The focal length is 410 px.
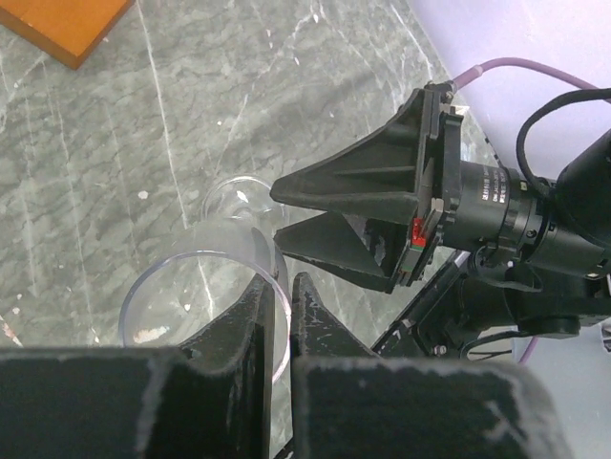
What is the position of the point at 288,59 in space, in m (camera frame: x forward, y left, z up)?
(0.426, 0.017, 0.175)

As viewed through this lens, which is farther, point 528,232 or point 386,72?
point 386,72

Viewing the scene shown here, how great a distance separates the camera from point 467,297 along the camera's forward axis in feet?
1.466

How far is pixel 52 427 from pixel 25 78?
0.330 m

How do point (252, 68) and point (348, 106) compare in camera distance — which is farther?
point (348, 106)

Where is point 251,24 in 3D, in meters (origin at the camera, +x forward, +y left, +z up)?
(0.410, 0.054, 0.204)

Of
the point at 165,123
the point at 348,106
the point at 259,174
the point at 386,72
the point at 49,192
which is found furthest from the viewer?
the point at 386,72

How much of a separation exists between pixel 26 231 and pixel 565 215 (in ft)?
1.073

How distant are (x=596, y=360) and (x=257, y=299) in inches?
27.83

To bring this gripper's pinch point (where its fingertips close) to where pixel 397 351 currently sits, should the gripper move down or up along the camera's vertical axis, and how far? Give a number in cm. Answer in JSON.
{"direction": "down", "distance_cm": 10.1}

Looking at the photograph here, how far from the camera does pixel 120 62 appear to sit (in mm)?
325

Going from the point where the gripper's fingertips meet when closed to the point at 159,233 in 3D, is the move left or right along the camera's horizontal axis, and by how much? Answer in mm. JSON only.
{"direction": "left", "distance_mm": 102}

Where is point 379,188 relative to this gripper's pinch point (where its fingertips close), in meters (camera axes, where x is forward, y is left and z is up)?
(0.083, -0.048, 0.041)

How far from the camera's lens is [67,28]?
0.288 meters

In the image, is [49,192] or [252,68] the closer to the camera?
[49,192]

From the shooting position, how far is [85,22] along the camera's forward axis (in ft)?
0.972

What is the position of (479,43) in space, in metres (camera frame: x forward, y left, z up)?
(0.600, -0.255, 0.272)

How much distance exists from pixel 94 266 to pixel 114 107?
123 millimetres

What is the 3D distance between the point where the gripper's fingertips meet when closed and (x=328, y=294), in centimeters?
23.4

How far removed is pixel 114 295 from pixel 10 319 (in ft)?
0.195

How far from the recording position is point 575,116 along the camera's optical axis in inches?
22.30

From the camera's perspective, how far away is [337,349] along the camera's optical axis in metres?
0.081

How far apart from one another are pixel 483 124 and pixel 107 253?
590mm

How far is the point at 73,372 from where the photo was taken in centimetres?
3.3

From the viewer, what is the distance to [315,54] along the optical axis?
0.450 meters

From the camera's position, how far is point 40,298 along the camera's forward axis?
256mm

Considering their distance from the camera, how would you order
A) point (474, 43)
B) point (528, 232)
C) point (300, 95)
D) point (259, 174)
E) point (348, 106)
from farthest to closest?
1. point (474, 43)
2. point (348, 106)
3. point (300, 95)
4. point (259, 174)
5. point (528, 232)
